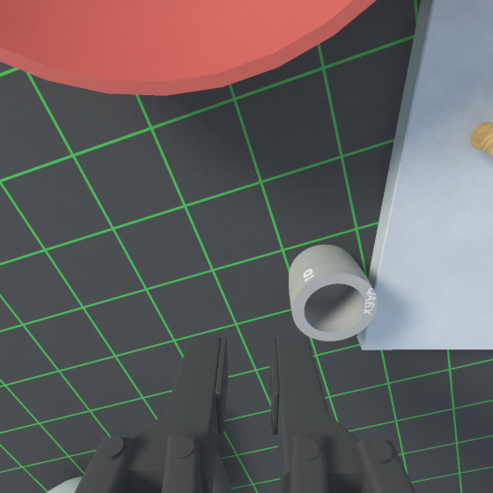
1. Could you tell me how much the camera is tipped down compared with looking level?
62°
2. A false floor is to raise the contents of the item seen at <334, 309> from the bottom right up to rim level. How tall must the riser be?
1.8cm
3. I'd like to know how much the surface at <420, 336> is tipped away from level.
0°
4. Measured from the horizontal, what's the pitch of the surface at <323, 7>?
65°
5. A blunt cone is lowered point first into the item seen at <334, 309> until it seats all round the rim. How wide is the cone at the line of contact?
2.2cm
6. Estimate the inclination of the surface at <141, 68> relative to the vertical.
25°
